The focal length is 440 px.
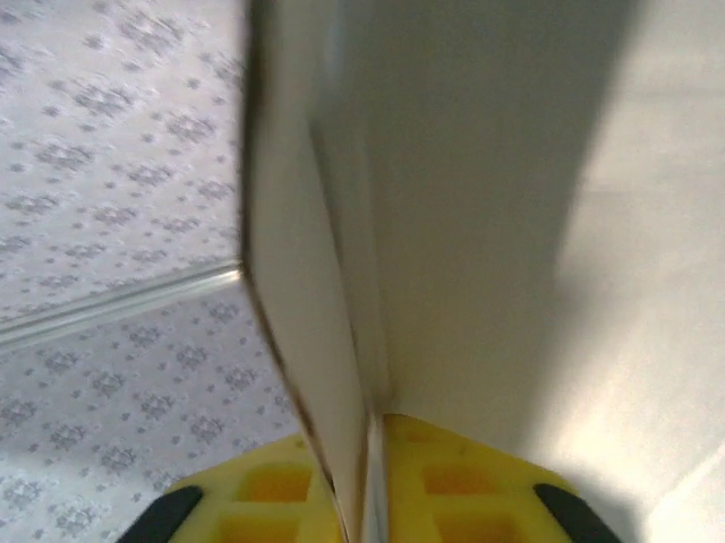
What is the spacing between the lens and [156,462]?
0.64 m

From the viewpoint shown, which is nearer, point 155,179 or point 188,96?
point 188,96

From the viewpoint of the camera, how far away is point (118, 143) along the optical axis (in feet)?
1.52

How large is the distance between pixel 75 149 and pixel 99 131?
0.116ft

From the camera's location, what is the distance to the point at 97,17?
350 mm

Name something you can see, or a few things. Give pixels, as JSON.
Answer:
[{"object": "upright pale panel", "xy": [499, 226]}]

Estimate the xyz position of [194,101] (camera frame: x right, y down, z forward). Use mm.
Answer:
(-174, -175, 449)

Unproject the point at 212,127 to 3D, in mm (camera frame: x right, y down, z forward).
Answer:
(-168, -160, 487)

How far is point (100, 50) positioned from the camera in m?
0.37

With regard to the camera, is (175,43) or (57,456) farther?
(57,456)

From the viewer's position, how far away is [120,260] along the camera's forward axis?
0.65m

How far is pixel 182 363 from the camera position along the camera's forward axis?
702 millimetres

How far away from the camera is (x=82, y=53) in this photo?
0.37m

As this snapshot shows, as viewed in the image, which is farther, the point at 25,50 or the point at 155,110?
the point at 155,110

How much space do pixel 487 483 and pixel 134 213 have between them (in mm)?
600

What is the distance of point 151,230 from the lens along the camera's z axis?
612 millimetres

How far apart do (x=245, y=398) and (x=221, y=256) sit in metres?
0.23

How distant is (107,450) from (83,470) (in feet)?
0.12
